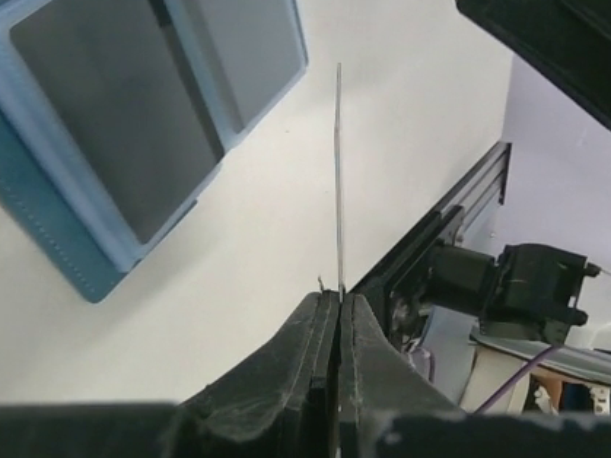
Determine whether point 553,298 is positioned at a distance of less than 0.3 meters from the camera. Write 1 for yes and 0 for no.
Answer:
0
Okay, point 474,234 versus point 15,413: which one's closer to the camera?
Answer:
point 15,413
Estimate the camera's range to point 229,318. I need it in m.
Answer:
0.291
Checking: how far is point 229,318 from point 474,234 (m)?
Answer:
0.494
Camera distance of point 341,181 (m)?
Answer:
0.363
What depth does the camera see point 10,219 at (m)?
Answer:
0.179
